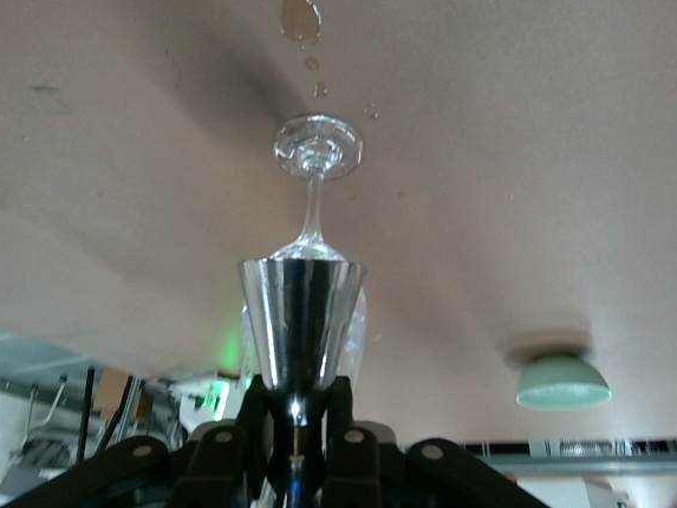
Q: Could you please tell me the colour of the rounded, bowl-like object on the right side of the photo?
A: Pale green
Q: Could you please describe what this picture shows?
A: Black gripper fingers hold a shiny metal jigger in front of a clear stemmed glass, with a pale green bowl and some drops of liquid on a light brownish surface.
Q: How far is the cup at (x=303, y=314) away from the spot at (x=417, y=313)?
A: 49.2 cm.
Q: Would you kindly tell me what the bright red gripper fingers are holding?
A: The fingers are black, holding a shiny metal cup.
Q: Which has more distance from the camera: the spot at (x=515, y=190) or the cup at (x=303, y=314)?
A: The spot at (x=515, y=190).
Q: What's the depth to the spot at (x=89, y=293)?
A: 59.4 cm.
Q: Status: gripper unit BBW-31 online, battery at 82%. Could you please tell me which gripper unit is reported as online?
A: The gripper unit reported as online is BBW-31.
